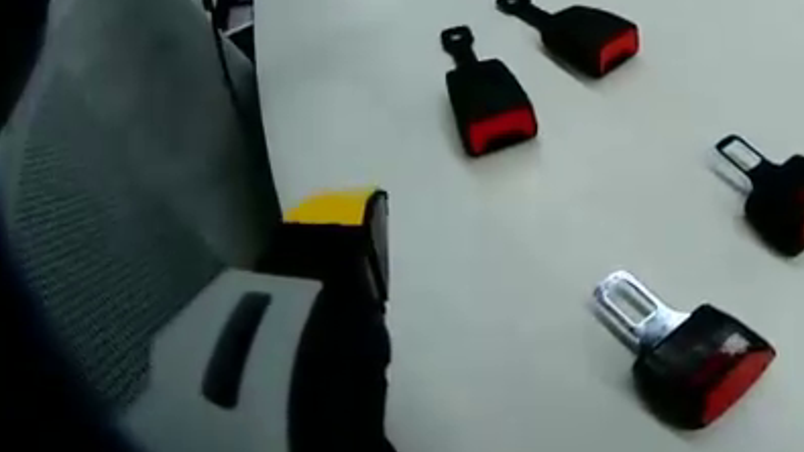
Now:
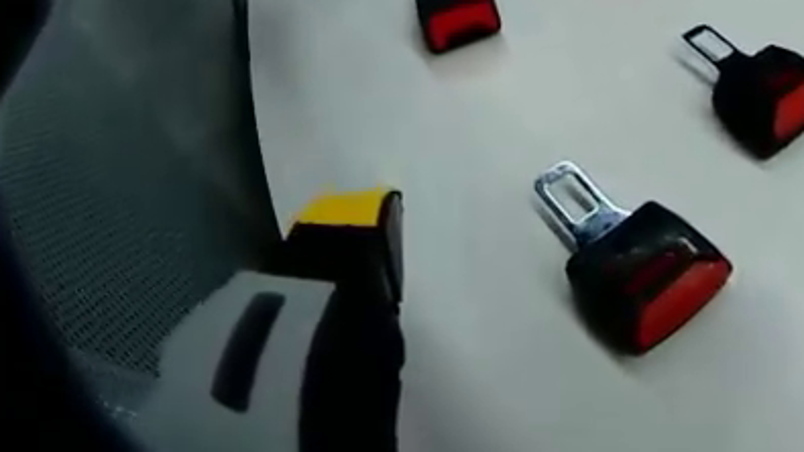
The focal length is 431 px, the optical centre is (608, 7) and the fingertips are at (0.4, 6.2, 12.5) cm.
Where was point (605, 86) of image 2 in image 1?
[645, 195]
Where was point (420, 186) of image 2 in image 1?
[476, 291]
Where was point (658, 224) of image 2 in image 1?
[714, 324]
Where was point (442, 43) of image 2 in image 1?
[480, 147]
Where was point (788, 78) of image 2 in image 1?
out of view
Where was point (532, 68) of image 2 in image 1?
[573, 176]
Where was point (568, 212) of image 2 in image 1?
[629, 317]
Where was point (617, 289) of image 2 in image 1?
[683, 381]
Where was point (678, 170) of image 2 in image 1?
[717, 271]
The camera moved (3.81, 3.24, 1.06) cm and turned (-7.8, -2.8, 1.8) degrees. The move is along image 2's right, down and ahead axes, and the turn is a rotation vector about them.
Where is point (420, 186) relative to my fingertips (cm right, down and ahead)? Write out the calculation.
In image 1: (476, 291)
Lens distortion: noticeable, but triangulation still works here
Without the rotation = (476, 291) rotated by (7.8, 2.8, -1.8) degrees = (515, 214)
Shift in x = 515 - 420 = 95 px
Pixels from centre = 515 - 608 = -93 px
Depth = (focal length · move right - pixels from centre · move ahead) / shift = (431 · 3.81 - (-93) · 1.06) / 95 = (1642.11 - (-98.58)) / 95 = 1740.69 / 95 = 18.3 cm
Right of the camera ≈ -9.2 cm
Down from the camera ≈ 8.7 cm
From the fingertips = (right, down, depth) - fingertips = (-9.2, 8.7, 18.3) - (0.4, 6.2, 12.5) = (-9.6, 2.5, 5.8) cm
Between the fingers? no
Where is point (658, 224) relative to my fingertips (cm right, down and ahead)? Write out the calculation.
In image 1: (714, 324)
Lens distortion: too large to triangulate
Depth ≈ 14.1 cm
Right of the camera ≈ 1.8 cm
Down from the camera ≈ 7.9 cm
From the fingertips = (right, down, depth) - fingertips = (1.8, 7.9, 14.1) - (0.4, 6.2, 12.5) = (1.4, 1.7, 1.6) cm
Between the fingers? no
